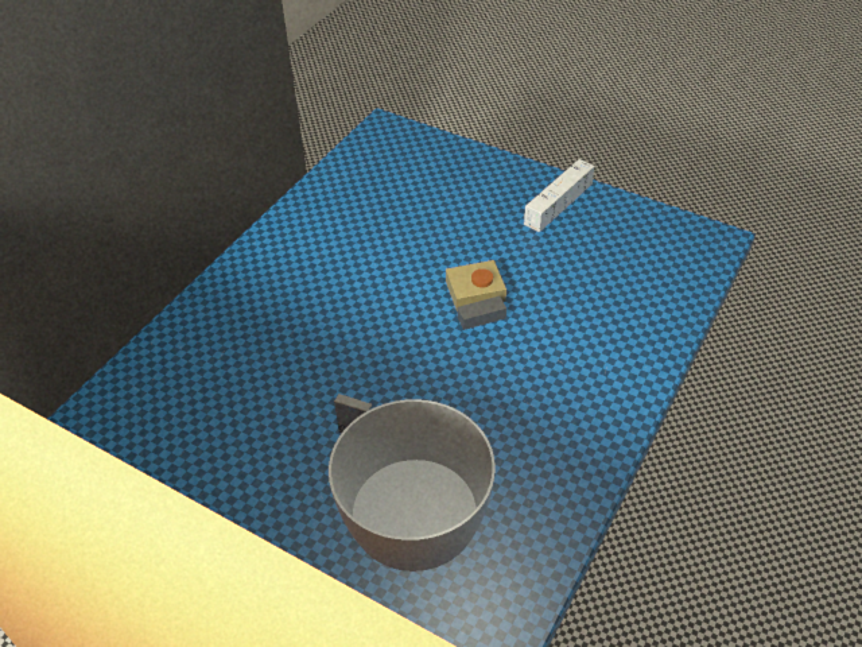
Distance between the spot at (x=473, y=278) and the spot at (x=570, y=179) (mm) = 224
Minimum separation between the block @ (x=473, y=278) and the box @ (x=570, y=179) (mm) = 97
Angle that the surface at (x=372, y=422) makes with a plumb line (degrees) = 5
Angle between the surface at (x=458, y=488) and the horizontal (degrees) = 1
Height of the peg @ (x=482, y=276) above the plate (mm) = 6
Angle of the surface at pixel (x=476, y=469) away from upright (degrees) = 11
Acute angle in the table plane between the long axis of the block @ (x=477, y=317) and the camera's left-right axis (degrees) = 19
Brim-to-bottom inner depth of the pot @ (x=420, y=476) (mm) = 82
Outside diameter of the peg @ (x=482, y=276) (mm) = 26
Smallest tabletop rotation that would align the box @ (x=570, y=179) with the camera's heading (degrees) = 41
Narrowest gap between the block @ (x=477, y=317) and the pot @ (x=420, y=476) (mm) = 181
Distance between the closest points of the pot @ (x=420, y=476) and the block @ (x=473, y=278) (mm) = 208
